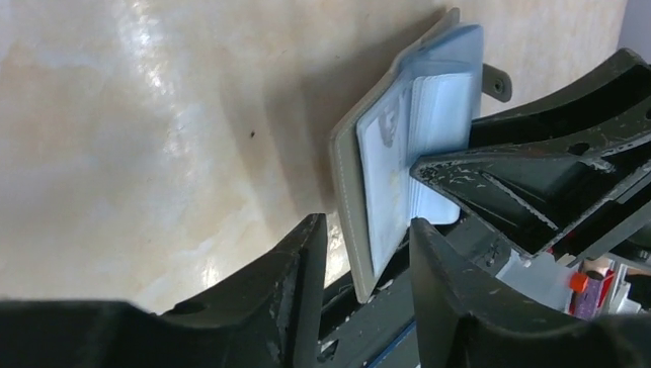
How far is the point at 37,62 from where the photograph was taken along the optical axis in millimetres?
134

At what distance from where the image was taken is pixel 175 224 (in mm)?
182

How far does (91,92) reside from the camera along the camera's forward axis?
0.15m

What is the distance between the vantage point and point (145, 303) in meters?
0.18

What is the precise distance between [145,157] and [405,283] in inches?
9.07

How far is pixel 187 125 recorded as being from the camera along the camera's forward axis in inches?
6.80

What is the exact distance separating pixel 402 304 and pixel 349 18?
225 millimetres

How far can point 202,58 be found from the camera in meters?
0.17

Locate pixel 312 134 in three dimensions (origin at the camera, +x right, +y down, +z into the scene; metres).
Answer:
(-0.006, -0.025, 0.220)

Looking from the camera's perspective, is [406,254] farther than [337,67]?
Yes

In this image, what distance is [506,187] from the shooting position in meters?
0.21

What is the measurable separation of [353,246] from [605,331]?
175 millimetres

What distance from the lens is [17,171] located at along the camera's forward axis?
13.9 centimetres

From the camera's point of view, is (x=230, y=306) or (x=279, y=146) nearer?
(x=230, y=306)

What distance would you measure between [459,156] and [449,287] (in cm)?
14.2

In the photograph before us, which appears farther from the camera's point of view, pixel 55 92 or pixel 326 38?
pixel 326 38

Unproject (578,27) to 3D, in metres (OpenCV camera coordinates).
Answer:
(0.277, -0.171, 0.449)

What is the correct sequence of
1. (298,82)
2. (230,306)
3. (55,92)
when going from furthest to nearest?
(298,82) → (55,92) → (230,306)

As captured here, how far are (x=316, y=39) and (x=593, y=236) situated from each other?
166mm

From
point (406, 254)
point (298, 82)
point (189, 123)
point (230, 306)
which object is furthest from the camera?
point (406, 254)

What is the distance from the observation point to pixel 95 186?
0.16 meters

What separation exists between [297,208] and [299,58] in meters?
0.08

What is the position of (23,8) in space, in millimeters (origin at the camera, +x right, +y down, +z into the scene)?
(-84, -49, 127)
